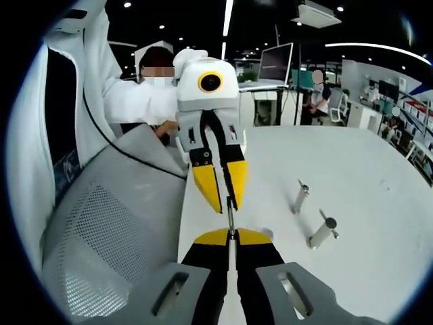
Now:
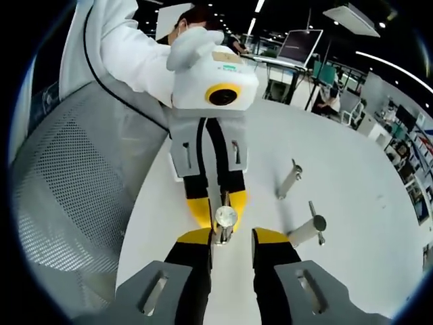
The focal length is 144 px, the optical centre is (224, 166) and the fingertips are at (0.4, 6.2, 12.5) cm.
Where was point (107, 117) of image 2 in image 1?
[130, 178]
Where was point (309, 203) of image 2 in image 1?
[319, 210]
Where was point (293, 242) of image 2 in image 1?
[314, 243]
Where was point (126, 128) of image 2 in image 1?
[150, 185]
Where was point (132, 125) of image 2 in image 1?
[154, 181]
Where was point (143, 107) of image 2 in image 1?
[159, 163]
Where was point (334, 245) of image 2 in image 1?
[349, 240]
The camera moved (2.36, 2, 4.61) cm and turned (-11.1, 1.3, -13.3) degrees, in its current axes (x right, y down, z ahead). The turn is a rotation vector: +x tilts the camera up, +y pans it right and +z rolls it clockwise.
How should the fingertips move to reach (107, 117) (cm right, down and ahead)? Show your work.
In image 1: (130, 178)
Lens distortion: too large to triangulate
Depth by eye ≈ 17.1 cm
Right of the camera ≈ -19.8 cm
Down from the camera ≈ -8.2 cm
From the fingertips = (right, down, depth) - fingertips = (-19.8, -8.2, 17.1) - (0.4, 6.2, 12.5) = (-20.2, -14.4, 4.6) cm
Would the fingertips close on that exact spot? no
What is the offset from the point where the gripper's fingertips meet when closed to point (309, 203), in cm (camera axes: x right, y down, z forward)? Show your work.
In image 1: (319, 210)
Lens distortion: too large to triangulate
Depth by eye ≈ 13.8 cm
Right of the camera ≈ 9.5 cm
Down from the camera ≈ 4.2 cm
From the fingertips = (right, down, depth) - fingertips = (9.5, 4.2, 13.8) - (0.4, 6.2, 12.5) = (9.1, -2.0, 1.3) cm
Would the fingertips close on that exact spot? no
